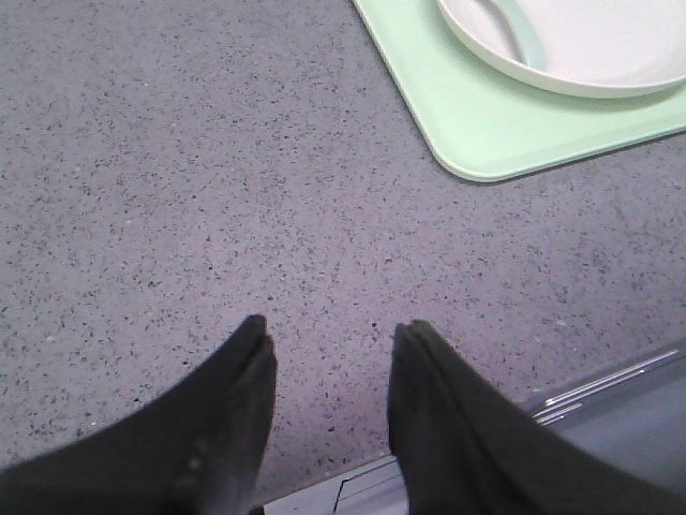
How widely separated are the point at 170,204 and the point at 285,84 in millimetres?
124

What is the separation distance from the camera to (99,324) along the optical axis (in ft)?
0.934

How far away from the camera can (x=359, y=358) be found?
27.9 centimetres

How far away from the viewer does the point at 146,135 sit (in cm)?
35.3

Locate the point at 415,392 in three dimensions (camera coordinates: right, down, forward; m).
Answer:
(0.014, 0.031, 0.103)

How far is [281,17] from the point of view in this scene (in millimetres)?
418

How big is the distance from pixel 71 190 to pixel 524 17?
354mm

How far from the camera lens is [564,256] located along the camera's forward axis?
0.314 m

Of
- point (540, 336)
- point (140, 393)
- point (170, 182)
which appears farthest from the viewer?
point (170, 182)

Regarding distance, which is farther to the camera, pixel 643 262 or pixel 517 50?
pixel 517 50

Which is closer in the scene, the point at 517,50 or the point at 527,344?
the point at 527,344

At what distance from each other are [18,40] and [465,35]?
331 mm

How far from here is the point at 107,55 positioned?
0.391 metres

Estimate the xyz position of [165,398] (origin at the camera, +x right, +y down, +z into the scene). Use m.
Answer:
(-0.027, 0.025, 0.081)

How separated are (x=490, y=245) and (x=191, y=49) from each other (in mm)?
261

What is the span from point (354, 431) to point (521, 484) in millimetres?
209

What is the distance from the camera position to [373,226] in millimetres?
321

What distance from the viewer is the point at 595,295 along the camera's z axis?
0.302 meters

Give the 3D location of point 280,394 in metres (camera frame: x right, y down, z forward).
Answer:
(-0.032, 0.082, 0.269)

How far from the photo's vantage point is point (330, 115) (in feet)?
1.204

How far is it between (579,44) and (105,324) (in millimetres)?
382

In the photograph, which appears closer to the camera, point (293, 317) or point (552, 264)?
point (293, 317)

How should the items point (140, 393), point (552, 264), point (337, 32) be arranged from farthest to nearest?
point (337, 32), point (552, 264), point (140, 393)
